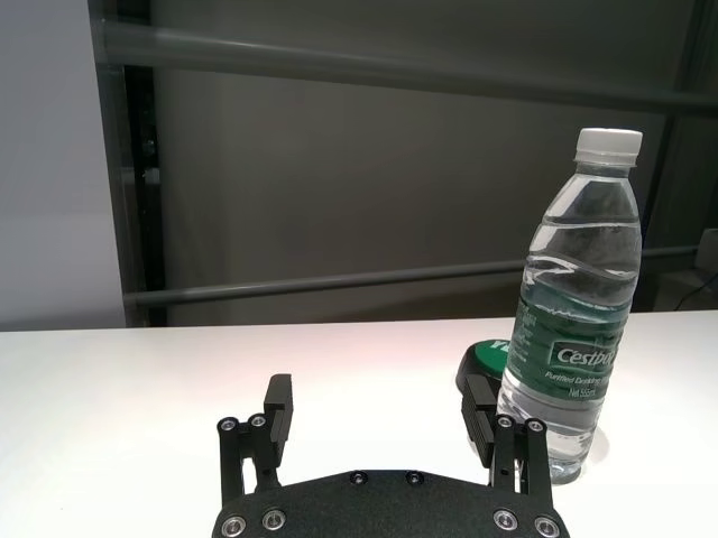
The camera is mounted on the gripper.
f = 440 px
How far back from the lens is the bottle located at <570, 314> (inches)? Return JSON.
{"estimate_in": 10.2}
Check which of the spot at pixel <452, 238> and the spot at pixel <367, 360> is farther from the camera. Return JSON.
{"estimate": "spot at pixel <452, 238>"}
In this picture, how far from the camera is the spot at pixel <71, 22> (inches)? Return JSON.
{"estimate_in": 15.8}
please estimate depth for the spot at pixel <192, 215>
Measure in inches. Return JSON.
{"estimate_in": 33.6}
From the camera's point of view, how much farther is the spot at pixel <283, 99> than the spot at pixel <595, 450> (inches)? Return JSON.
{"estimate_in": 19.9}
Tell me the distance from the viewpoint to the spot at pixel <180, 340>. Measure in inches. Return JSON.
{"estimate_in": 18.0}
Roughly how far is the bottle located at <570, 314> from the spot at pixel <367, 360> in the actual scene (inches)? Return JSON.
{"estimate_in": 9.0}
